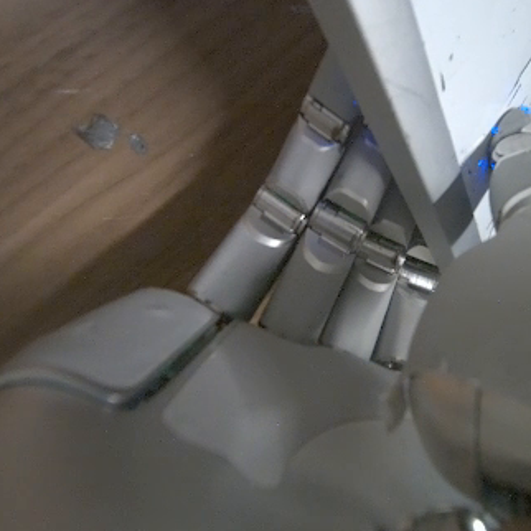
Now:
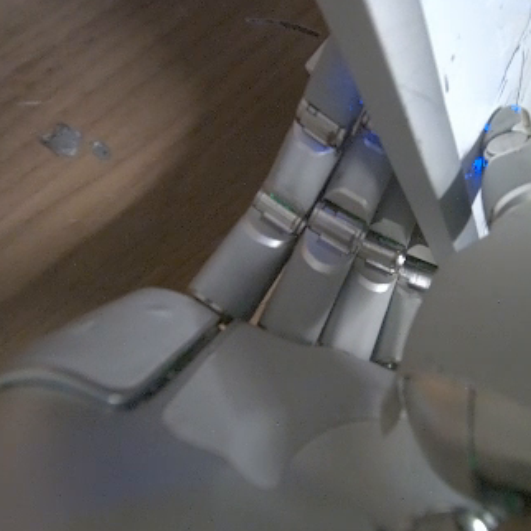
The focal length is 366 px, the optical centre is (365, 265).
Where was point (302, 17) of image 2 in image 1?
hidden
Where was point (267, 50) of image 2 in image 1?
[312, 40]
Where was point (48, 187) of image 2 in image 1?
[84, 181]
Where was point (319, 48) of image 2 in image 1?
hidden
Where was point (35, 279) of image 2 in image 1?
[67, 279]
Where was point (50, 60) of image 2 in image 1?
[90, 45]
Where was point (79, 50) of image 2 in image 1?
[121, 35]
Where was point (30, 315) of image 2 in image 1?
[60, 317]
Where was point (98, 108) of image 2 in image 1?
[137, 98]
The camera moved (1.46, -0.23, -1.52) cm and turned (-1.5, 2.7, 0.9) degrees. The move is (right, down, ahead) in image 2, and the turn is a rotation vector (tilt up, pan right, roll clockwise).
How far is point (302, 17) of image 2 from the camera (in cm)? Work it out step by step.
Same point in image 1: hidden, so can't triangulate
Depth by eye ≈ 19.0 cm
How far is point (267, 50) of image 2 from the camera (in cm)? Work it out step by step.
Same point in image 1: (312, 40)
Lens distortion: small, but non-square pixels can throw off triangulation
Depth by eye ≈ 18.8 cm
